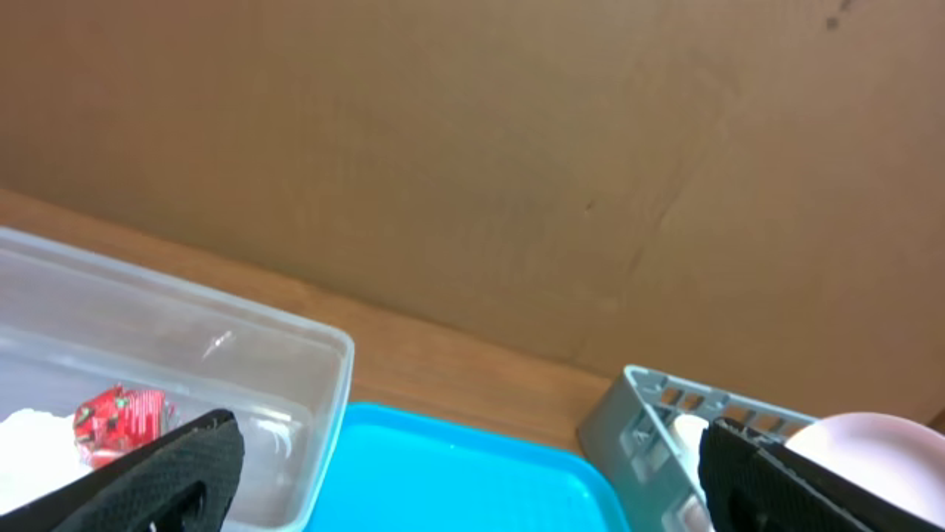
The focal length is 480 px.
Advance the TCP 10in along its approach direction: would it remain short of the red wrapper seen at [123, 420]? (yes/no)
no
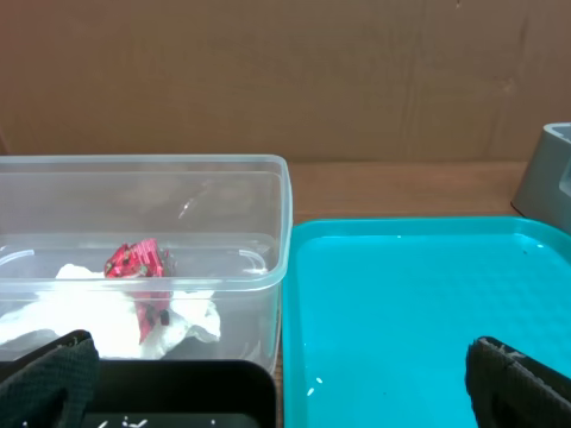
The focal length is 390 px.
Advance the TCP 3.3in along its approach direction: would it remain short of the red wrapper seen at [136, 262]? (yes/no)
yes
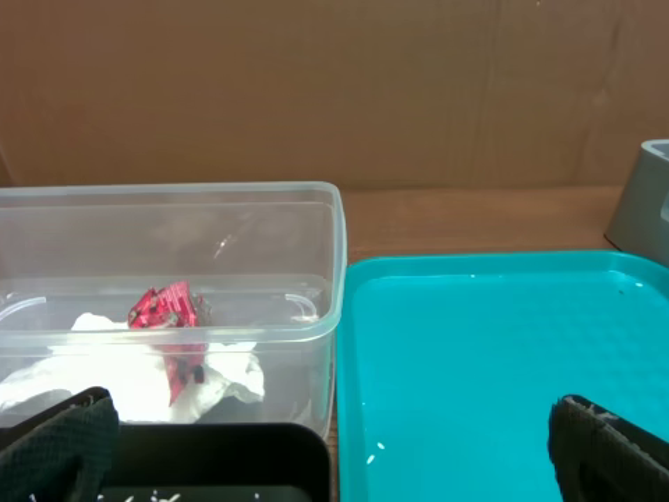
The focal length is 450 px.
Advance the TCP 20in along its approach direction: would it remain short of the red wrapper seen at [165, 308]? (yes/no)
no
